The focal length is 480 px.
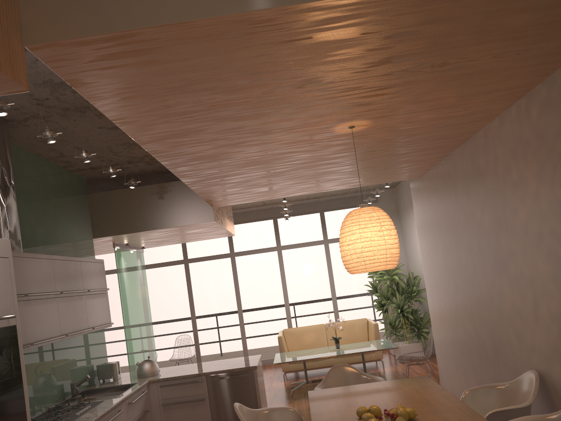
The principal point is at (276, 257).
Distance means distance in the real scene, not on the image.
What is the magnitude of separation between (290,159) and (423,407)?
7.29ft

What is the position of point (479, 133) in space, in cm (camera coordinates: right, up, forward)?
(170, 104, 405)

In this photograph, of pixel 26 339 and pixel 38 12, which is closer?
pixel 38 12

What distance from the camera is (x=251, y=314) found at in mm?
10398

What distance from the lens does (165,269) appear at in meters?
10.5

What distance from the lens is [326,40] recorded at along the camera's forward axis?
6.87ft

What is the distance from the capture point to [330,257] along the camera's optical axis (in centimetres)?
1038

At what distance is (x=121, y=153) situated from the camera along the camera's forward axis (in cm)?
532

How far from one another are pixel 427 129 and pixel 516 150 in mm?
660

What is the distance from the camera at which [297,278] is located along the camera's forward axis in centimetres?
1040

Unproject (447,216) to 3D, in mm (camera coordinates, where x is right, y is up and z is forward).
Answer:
(1812, 438, 5142)

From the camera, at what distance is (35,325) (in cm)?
379

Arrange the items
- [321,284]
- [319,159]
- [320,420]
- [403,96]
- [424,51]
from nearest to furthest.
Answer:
[424,51] → [403,96] → [320,420] → [319,159] → [321,284]

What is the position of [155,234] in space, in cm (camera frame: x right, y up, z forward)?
(-164, 31, 651)

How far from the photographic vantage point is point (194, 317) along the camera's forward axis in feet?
34.2

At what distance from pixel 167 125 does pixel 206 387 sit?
3.26 meters

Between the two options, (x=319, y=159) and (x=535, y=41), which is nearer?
(x=535, y=41)

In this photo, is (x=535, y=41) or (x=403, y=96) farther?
(x=403, y=96)

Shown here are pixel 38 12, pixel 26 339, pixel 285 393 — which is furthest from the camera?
pixel 285 393

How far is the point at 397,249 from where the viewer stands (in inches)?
128

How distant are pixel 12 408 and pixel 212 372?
2.60 metres

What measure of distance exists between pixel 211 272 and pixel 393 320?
394cm

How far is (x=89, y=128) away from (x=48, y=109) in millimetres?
556
